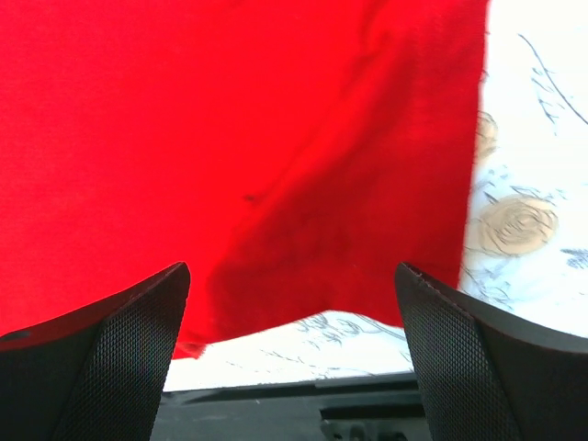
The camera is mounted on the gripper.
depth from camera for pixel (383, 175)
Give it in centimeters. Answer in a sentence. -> It's roughly 14.3 cm from the lens.
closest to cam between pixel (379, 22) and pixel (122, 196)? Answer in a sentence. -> Pretty sure it's pixel (379, 22).
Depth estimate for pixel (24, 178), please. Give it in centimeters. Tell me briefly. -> Estimated at 20.6 cm.
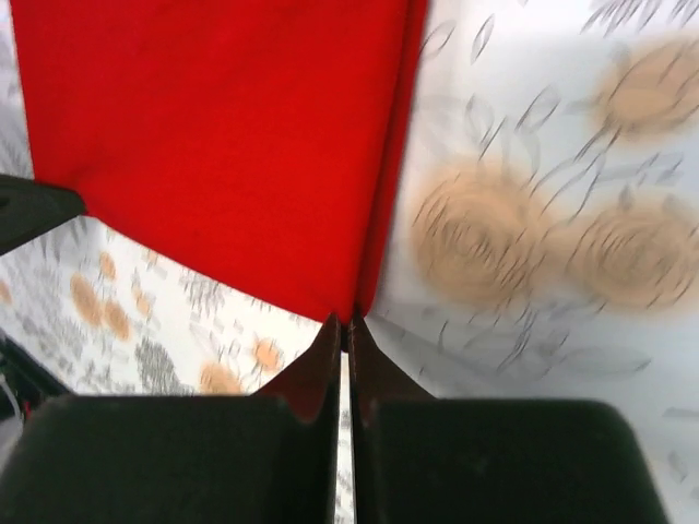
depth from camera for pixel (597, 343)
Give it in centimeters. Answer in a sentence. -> It's roughly 11.7 cm from the lens.
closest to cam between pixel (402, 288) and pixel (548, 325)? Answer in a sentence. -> Pretty sure it's pixel (548, 325).
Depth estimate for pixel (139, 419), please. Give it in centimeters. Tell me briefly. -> Estimated at 3.3 cm.
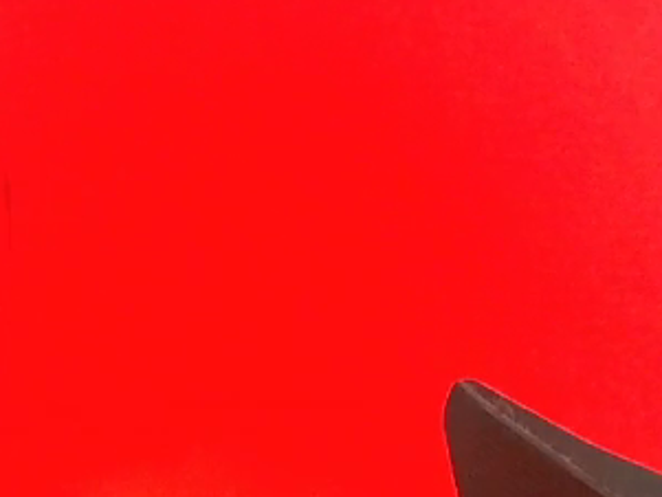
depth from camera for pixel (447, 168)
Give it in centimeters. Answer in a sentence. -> It's roughly 27.3 cm from the lens.
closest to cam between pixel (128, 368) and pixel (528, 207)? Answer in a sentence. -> Pretty sure it's pixel (128, 368).
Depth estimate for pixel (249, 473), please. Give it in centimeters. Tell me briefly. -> Estimated at 24.9 cm.
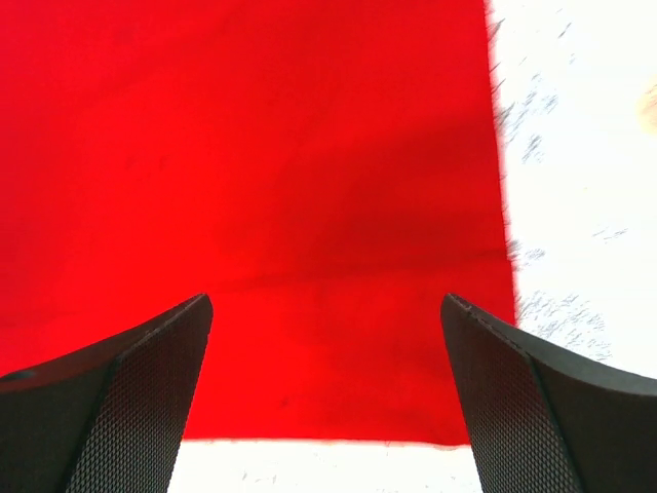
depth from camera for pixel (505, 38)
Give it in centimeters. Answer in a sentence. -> It's roughly 18.9 cm from the lens.
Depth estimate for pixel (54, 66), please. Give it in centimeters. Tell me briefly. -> Estimated at 24.2 cm.
